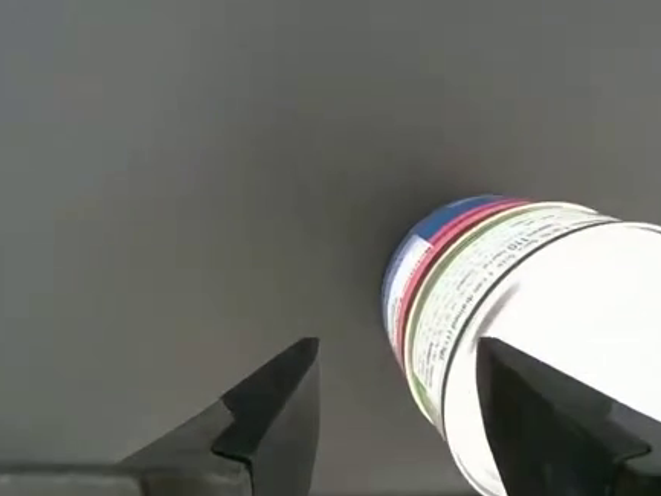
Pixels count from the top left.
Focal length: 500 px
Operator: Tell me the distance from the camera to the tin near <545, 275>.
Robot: 12.2 cm
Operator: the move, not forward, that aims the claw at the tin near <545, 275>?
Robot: 3.8 cm right / 1.5 cm up
